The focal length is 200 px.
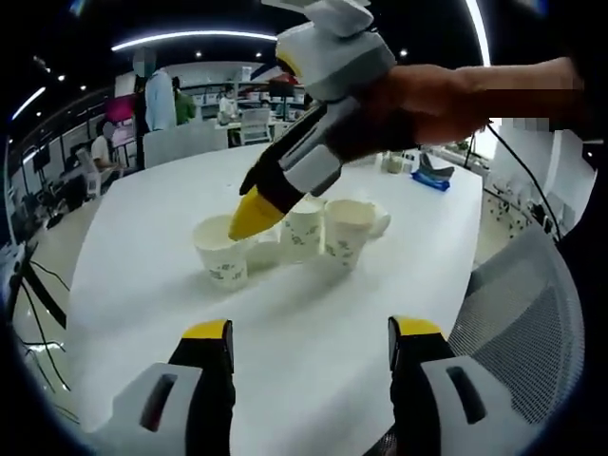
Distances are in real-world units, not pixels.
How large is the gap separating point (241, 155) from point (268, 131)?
223.8 cm

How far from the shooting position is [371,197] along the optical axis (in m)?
0.56

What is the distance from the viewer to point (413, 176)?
76.4 centimetres

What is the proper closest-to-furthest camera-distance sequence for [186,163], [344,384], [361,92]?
[361,92], [344,384], [186,163]

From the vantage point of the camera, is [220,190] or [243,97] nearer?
[220,190]

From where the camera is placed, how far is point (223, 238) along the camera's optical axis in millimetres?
231

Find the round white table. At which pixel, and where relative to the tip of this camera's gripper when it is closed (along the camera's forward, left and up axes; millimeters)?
(171, 276), offset (133, 214, -28)

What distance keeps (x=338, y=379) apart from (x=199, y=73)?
5.42 metres

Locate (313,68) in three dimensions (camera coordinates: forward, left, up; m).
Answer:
(0.100, -0.003, 0.103)

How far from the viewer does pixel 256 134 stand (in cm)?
271.6

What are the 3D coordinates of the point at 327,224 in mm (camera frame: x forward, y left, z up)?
(276, -26, 4)

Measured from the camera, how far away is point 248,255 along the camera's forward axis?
0.903 ft

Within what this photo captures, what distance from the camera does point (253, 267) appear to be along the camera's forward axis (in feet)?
0.97

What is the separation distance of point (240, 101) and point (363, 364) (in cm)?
549.5

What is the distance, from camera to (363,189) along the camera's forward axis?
604 mm

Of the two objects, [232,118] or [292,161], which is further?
[232,118]

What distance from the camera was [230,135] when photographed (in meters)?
2.70

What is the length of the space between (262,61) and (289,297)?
6.08 m
